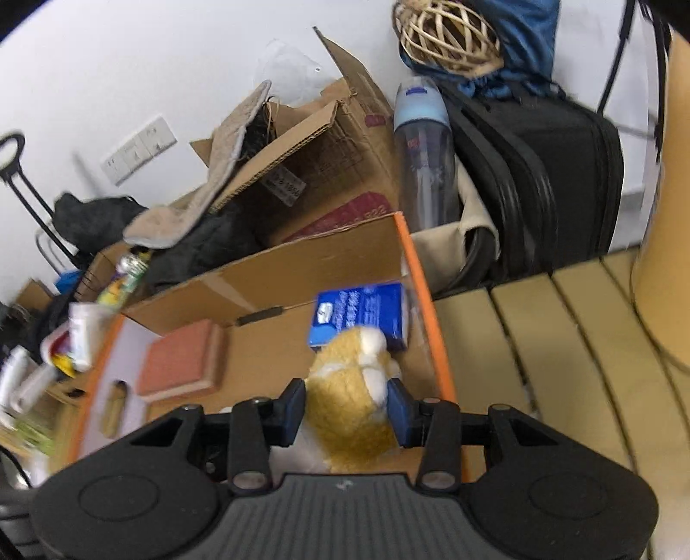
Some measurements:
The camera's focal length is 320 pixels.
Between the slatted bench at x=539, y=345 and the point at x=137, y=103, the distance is 921 millimeters.
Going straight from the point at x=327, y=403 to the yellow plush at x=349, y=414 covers 12 millimeters.
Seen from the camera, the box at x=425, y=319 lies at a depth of 169 millimeters.
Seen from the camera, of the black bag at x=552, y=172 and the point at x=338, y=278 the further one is the black bag at x=552, y=172.
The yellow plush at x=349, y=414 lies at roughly 138 millimeters from the camera.
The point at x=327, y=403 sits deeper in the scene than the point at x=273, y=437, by 48 millimeters.
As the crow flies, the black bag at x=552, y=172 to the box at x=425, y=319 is 361 millimeters.
